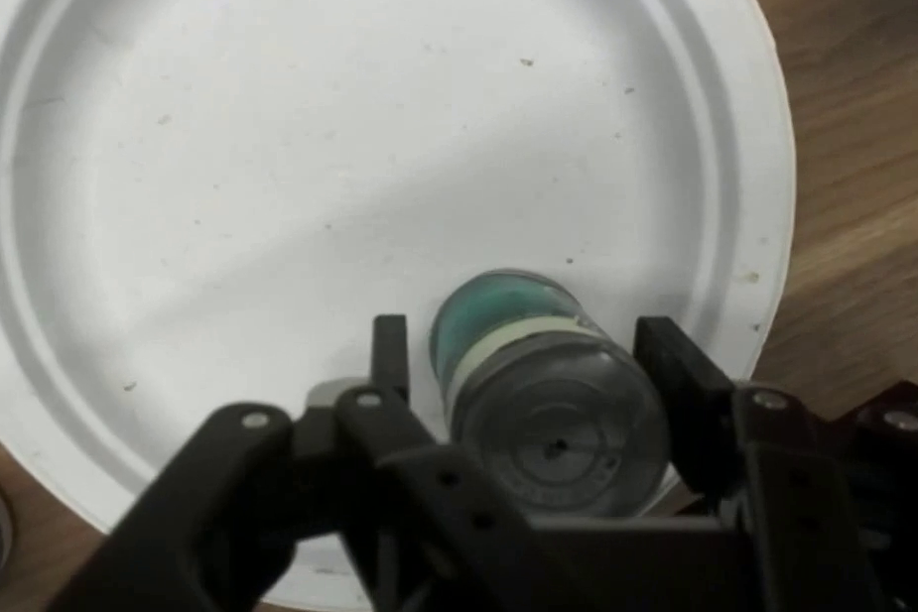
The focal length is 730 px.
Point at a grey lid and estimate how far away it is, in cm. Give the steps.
Position in the image: (558, 425)
Opposite edges: (499, 351), (644, 505)
Span in pixels = sqrt((644 - 499)^2 + (505 - 351)^2) = 212 px
Physical span ≈ 4.2 cm
Distance from the camera = focal length * physical span / span in pixels = 730 * 4.2 / 212 = 14.5 cm
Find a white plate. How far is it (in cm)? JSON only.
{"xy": [293, 107], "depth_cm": 19.0}
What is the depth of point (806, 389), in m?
0.21
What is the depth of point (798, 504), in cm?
9.1
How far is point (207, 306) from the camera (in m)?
0.20
